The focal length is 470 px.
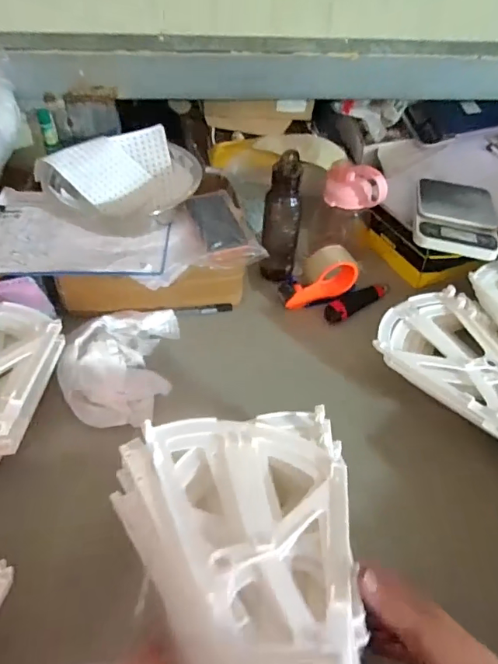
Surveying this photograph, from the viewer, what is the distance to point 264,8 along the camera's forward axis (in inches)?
29.66

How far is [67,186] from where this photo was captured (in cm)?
77.1

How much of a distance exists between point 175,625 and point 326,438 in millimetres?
245

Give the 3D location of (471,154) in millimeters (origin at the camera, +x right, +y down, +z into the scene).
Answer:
(481, -383, 993)

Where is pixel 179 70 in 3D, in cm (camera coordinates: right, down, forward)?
(-13.6, -50.9, 88.6)

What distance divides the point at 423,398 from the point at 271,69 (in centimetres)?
65.8

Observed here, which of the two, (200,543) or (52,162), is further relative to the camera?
(52,162)

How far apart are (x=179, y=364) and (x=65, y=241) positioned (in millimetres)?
268

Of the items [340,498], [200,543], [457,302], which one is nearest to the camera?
[200,543]

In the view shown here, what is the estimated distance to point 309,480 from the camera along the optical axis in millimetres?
506

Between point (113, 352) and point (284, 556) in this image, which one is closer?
point (284, 556)

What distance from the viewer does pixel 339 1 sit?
767 mm

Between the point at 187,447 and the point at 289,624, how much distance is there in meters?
0.201

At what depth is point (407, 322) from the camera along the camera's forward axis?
0.767 meters

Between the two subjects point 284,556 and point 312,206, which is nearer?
point 284,556

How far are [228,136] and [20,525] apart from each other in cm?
88.3

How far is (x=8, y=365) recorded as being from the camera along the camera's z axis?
66.1cm

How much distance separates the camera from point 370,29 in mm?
809

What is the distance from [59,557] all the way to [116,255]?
426 millimetres

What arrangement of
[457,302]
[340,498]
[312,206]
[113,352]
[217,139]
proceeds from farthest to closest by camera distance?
[217,139], [312,206], [457,302], [113,352], [340,498]

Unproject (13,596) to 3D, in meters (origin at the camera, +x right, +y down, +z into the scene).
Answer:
(-0.281, 0.315, 0.576)

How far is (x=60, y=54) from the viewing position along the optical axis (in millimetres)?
801

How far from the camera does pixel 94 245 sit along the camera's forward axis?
73.9cm
